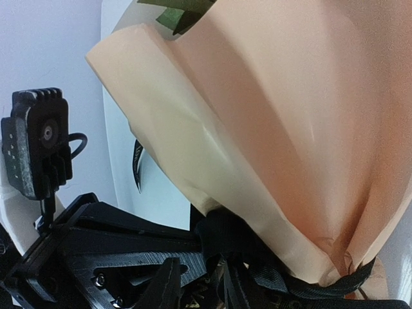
sideways offset of the ribbon at (290, 283) from fingertips:
right: 3.5 cm
